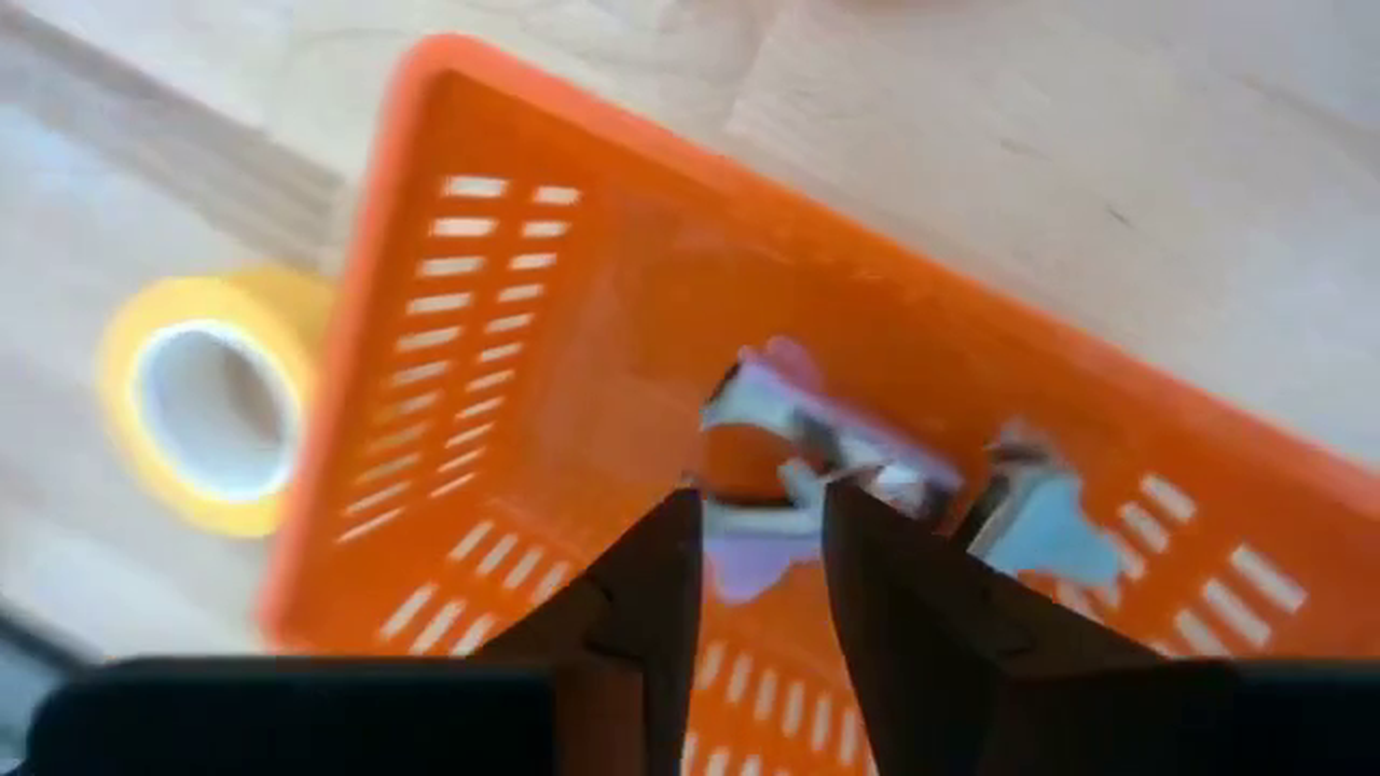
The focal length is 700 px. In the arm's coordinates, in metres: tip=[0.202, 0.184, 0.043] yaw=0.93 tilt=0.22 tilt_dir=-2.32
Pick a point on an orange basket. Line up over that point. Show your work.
Orange basket: pixel (540, 302)
Where the gripper would land: (778, 442)
Gap right in the picture ≈ -0.056 m
Gap up in the picture ≈ 0.021 m
Picture right, in the arm's axes = (cos(yaw), sin(yaw)) = (cos(0.93), sin(0.93)) = (0.598, 0.802)
Picture up, in the arm's axes = (-sin(yaw), cos(yaw)) = (-0.802, 0.598)
Move = gap right × picture right + gap up × picture up = -0.056 × (0.598, 0.802) + 0.021 × (-0.802, 0.598) = (-0.050, -0.032) m
Goal = tip + move = (0.202, 0.184) + (-0.050, -0.032) = (0.152, 0.152) m
Length of the move = √((-0.050)² + (-0.032)²) = 0.059 m
Lined up before moving (within 0.02 m)? 0.059 ≥ 0.02, so no
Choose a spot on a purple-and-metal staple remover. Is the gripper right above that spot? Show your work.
Purple-and-metal staple remover: pixel (757, 520)
Where the gripper would land: (778, 442)
Gap right in the picture ≈ -0.002 m
Gap up in the picture ≈ -0.017 m
Picture right, in the arm's axes = (cos(yaw), sin(yaw)) = (cos(0.93), sin(0.93)) = (0.598, 0.802)
Picture up, in the arm's axes = (-sin(yaw), cos(yaw)) = (-0.802, 0.598)
Move = gap right × picture right + gap up × picture up = -0.002 × (0.598, 0.802) + (-0.017) × (-0.802, 0.598) = (0.012, -0.012) m
Goal = tip + move = (0.202, 0.184) + (0.012, -0.012) = (0.214, 0.172) m
Length of the move = √(0.012² + (-0.012)²) = 0.017 m
Lined up (within 0.02 m)? 0.017 < 0.02, so yes
